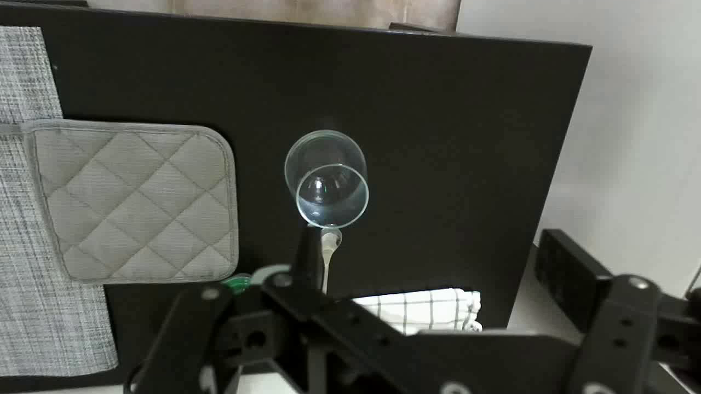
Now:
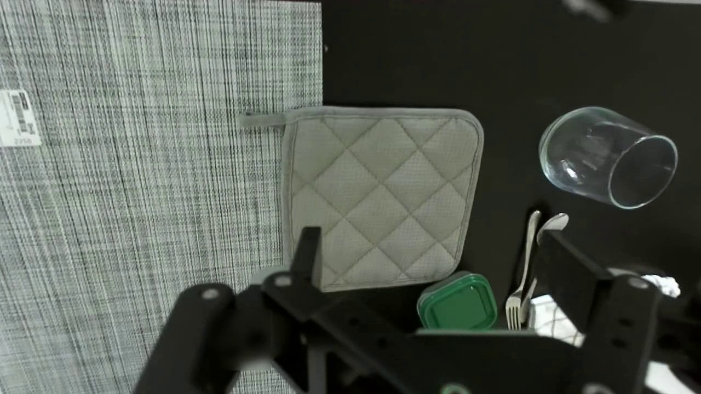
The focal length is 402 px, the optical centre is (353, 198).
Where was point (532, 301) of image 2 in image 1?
hidden
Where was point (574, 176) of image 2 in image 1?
[318, 191]
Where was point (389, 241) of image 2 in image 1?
[157, 242]
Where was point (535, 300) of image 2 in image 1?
hidden
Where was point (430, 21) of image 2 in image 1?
[153, 46]
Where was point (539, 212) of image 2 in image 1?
hidden
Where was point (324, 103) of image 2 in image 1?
[64, 115]
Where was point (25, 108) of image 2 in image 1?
out of view
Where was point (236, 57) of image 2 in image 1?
out of view
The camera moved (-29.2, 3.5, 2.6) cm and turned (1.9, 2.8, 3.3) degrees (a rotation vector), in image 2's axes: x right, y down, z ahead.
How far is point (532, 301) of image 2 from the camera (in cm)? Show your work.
Same point in image 1: hidden, so can't triangulate
Estimated depth ≈ 53.1 cm
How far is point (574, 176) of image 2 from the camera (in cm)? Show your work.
Same point in image 1: (318, 191)
Lens distortion: small
With the camera's turn undone = (318, 191) rotated by (-1.9, -2.8, -3.3) degrees = (298, 207)
Parallax in x = 298 - 574 = -276 px
Pixels from centre = 298 - 353 = -55 px
Depth = (focal length * move right - pixels from centre * move ahead) / parallax = (402 * (-29.2) - (-55) * 2.6) / (-276) = (-11738.4 - (-143)) / (-276) = -11595.4 / (-276) = 42.0 cm
